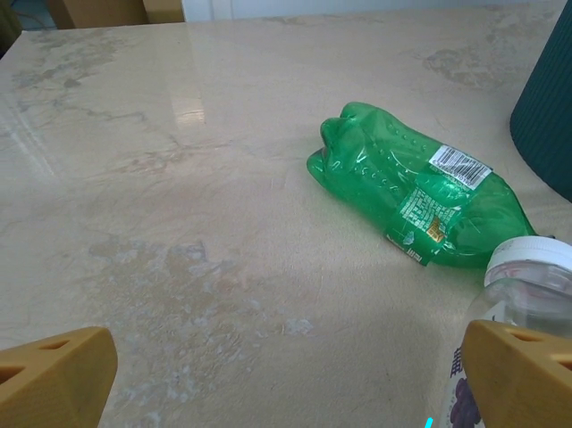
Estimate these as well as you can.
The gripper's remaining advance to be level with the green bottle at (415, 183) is 12.2 cm.
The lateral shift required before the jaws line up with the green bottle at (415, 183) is 7.6 cm right.
